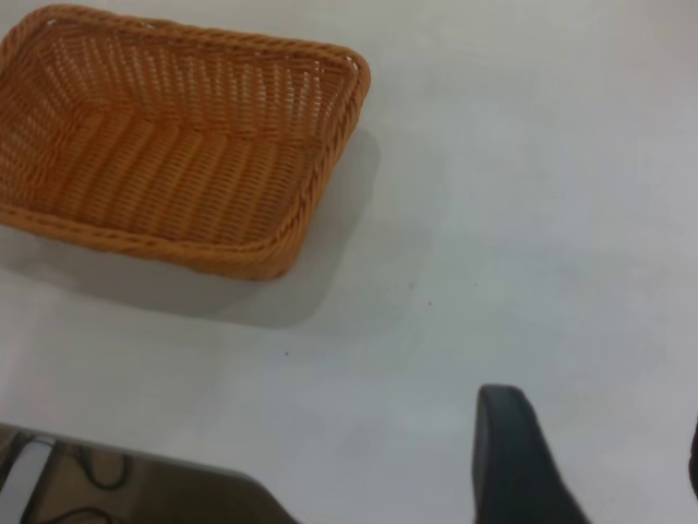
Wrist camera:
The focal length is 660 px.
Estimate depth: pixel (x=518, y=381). 0.447 m
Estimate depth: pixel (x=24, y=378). 0.477 m
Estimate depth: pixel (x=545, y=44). 0.614 m
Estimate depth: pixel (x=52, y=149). 0.569 m
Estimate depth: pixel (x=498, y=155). 0.550 m
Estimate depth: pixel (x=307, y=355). 0.470 m
